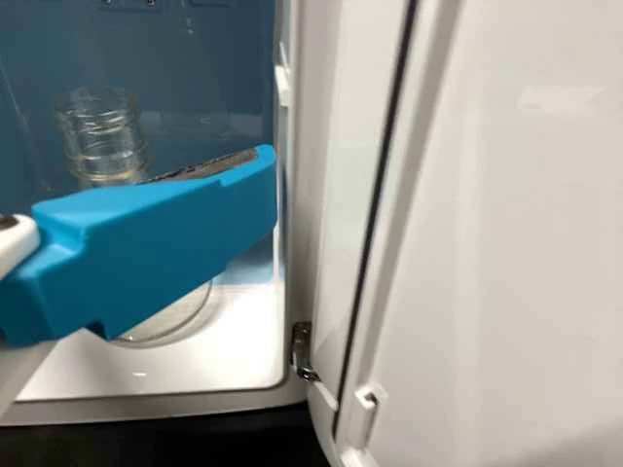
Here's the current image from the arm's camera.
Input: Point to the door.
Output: (506, 234)
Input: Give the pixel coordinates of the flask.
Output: (98, 136)
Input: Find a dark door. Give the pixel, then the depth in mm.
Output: not in frame
